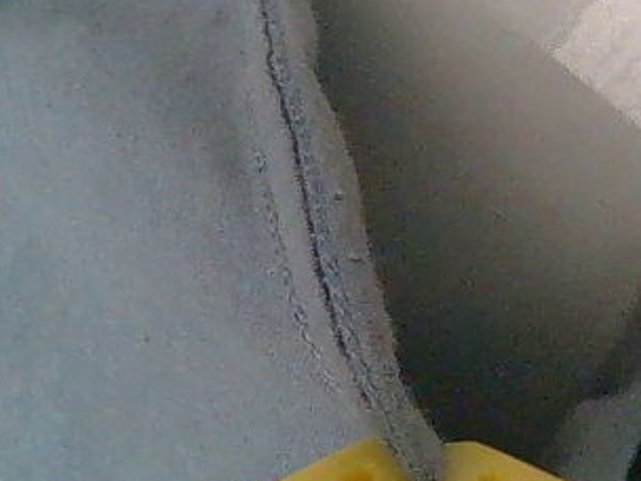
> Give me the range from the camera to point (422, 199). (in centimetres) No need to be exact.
18 centimetres
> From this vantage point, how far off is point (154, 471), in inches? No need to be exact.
8 inches
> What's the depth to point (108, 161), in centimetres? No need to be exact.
19 centimetres
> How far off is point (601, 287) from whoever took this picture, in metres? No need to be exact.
0.16 metres
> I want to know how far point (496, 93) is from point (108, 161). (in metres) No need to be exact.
0.09 metres
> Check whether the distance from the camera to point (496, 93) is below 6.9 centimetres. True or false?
False
